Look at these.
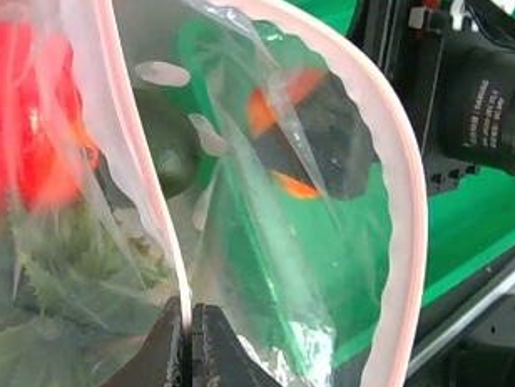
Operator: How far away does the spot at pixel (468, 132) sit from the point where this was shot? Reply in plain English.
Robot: The spot at pixel (468, 132) is at a depth of 317 mm.
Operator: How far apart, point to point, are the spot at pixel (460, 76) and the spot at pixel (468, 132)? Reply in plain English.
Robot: The estimated distance from the spot at pixel (468, 132) to the spot at pixel (460, 76) is 27 mm.
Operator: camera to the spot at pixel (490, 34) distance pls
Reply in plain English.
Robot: Relative to the camera, the spot at pixel (490, 34) sits at a depth of 316 mm.
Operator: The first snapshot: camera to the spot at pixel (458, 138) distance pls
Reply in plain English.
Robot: The estimated depth of the spot at pixel (458, 138) from the camera is 322 mm.
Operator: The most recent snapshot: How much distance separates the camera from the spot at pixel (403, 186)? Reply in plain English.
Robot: The spot at pixel (403, 186) has a depth from the camera of 192 mm.
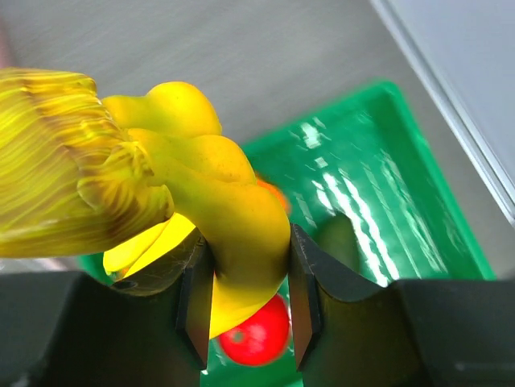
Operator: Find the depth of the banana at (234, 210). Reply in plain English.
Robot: From where the picture was taken, the banana at (234, 210) is about 109 mm away.
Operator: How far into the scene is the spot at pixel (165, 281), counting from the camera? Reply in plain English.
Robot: The distance between the camera and the spot at pixel (165, 281) comes out to 79 mm.
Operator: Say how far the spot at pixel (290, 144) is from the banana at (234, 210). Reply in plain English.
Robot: Measured in 3D, the distance from the spot at pixel (290, 144) to the banana at (234, 210) is 267 mm.
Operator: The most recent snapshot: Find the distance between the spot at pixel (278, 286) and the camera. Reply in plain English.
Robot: The estimated depth of the spot at pixel (278, 286) from the camera is 133 mm.
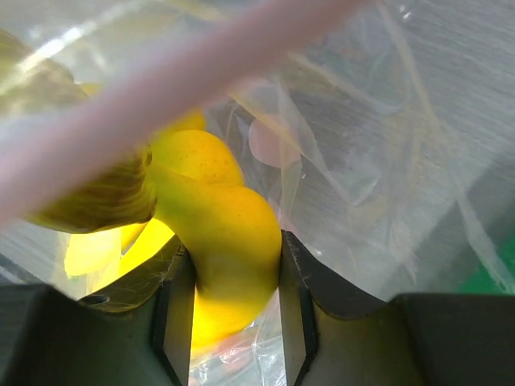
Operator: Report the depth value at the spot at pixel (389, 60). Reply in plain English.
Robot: The spot at pixel (389, 60) is at a depth of 202 mm.
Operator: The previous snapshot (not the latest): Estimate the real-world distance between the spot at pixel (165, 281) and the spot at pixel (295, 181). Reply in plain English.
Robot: The distance separating the spot at pixel (165, 281) and the spot at pixel (295, 181) is roughly 304 mm.
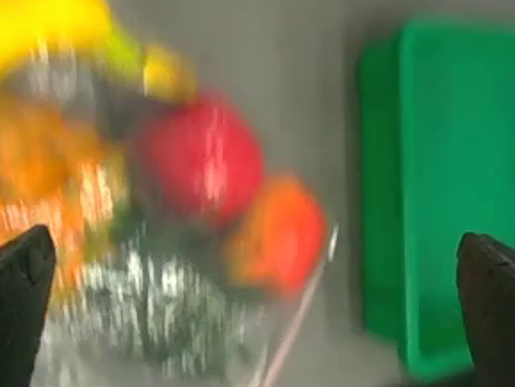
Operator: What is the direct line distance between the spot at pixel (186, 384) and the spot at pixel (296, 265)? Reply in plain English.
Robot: The vector from the spot at pixel (186, 384) to the spot at pixel (296, 265) has a length of 109 mm.
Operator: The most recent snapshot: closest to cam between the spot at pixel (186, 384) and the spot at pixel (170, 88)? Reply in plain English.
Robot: Of the two, the spot at pixel (186, 384) and the spot at pixel (170, 88), the one nearest the camera is the spot at pixel (170, 88).
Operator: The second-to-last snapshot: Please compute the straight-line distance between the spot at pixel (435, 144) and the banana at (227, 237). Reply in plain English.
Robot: Measured in 3D, the distance from the spot at pixel (435, 144) to the banana at (227, 237) is 150 mm.
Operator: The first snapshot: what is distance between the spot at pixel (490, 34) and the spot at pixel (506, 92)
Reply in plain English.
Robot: The real-world distance between the spot at pixel (490, 34) and the spot at pixel (506, 92) is approximately 32 mm.
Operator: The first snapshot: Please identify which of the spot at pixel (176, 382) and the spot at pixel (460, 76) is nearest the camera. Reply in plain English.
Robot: Of the two, the spot at pixel (176, 382) and the spot at pixel (460, 76), the one nearest the camera is the spot at pixel (176, 382).
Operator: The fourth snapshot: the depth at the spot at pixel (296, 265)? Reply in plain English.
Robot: Seen from the camera, the spot at pixel (296, 265) lies at a depth of 434 mm.
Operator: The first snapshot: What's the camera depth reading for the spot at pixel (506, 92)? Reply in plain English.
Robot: Seen from the camera, the spot at pixel (506, 92) lies at a depth of 303 mm.
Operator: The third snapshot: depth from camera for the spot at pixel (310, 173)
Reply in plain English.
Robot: The camera is separated from the spot at pixel (310, 173) by 234 mm.
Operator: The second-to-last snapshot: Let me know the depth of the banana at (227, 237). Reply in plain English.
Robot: Measured from the camera, the banana at (227, 237) is 118 mm away.
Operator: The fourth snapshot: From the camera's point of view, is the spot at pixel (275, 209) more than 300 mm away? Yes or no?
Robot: Yes
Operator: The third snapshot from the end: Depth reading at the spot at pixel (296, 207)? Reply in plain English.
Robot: The spot at pixel (296, 207) appears at a camera distance of 372 mm.
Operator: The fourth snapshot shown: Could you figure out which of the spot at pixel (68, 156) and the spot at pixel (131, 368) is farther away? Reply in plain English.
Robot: Checking the spot at pixel (68, 156) against the spot at pixel (131, 368), the farther from the camera turns out to be the spot at pixel (131, 368).
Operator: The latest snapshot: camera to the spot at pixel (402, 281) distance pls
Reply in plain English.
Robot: The range from the camera to the spot at pixel (402, 281) is 491 mm.
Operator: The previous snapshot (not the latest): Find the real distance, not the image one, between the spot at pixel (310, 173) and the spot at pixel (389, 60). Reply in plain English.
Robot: A straight line from the spot at pixel (310, 173) to the spot at pixel (389, 60) would be 80 mm long.
